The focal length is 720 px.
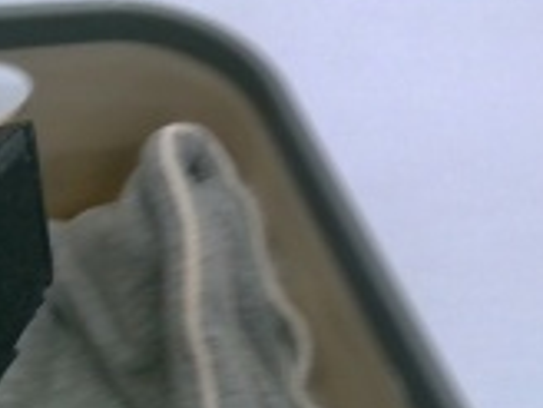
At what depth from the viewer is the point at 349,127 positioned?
0.994ft

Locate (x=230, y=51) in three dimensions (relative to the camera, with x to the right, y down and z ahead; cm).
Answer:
(-1.0, -3.9, 18.3)

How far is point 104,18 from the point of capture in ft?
0.592

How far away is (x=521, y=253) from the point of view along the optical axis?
282 millimetres

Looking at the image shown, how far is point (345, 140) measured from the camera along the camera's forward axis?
298mm

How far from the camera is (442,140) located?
1.021 feet

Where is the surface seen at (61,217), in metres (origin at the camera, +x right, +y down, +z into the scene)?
(-0.066, 0.004, 0.234)

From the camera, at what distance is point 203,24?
18.4cm

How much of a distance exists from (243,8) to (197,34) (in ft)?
0.522

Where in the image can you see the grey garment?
(173, 386)

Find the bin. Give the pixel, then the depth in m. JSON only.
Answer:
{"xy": [243, 104], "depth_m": 0.185}

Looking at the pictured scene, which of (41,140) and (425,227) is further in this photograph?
(425,227)

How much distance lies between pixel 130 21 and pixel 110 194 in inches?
2.59

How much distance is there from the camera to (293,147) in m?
0.170

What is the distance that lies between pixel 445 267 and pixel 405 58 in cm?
11.8

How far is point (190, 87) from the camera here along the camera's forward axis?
0.196 metres

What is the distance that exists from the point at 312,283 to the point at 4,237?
0.094m

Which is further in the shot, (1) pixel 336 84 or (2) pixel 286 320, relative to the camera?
(1) pixel 336 84

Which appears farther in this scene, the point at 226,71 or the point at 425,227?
the point at 425,227
